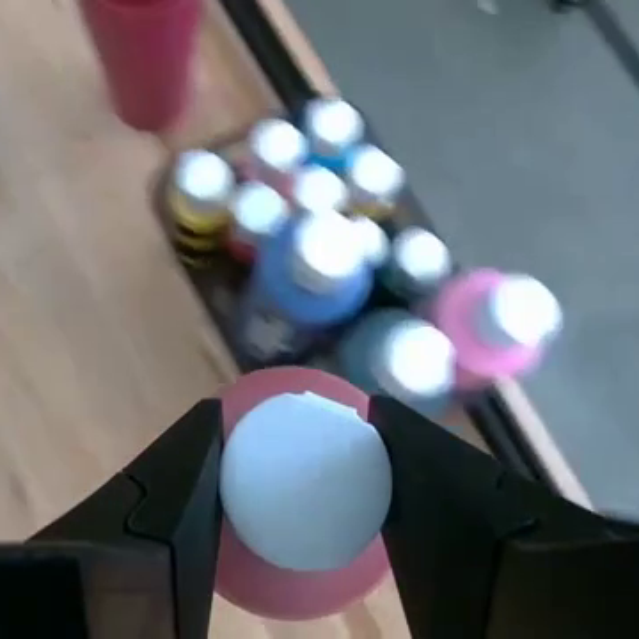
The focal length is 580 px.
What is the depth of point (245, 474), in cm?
8.8
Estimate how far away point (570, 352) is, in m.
1.337
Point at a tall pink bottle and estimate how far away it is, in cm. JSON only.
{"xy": [497, 316], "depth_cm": 23.2}
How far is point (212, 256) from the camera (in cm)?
34.7
